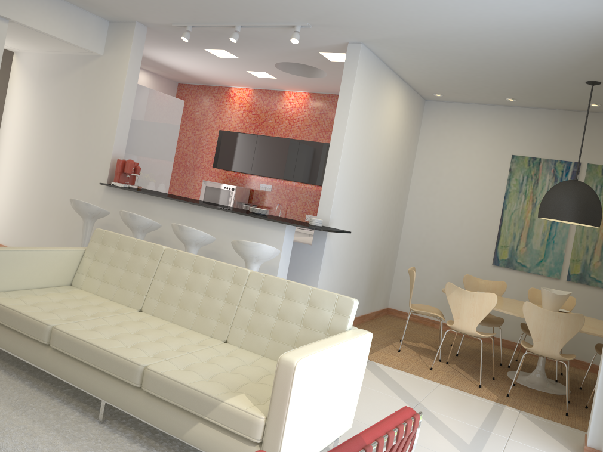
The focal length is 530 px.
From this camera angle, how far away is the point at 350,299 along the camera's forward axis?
3245mm

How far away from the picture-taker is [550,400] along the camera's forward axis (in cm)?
512

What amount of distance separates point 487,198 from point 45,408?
5908 mm

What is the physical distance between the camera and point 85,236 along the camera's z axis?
19.4 feet

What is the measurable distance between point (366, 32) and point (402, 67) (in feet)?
3.84

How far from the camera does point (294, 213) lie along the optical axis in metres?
8.64

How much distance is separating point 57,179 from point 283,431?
5494 millimetres

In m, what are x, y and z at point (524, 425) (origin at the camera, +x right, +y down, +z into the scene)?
(1.77, 1.58, 4.31)

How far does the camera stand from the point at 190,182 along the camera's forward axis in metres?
9.72

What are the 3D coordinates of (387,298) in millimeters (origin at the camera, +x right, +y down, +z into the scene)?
(1239, 1045, 7719)

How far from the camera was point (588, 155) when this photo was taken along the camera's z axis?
6.64 metres

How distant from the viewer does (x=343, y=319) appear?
3223 mm

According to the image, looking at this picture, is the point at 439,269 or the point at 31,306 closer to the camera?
the point at 31,306

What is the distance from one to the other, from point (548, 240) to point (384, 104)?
109 inches

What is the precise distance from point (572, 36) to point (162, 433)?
4300 millimetres

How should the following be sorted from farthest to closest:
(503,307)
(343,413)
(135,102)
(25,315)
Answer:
(135,102) > (503,307) > (25,315) > (343,413)

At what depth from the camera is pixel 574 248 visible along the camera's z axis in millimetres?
6676

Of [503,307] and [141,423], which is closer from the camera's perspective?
[141,423]

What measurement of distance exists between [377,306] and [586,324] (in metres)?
2.73

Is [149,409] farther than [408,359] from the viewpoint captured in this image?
No

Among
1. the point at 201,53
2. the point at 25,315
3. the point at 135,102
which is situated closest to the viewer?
the point at 25,315

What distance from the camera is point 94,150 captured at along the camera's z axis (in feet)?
21.2

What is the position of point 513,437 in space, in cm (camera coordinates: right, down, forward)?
(157, 156, 402)
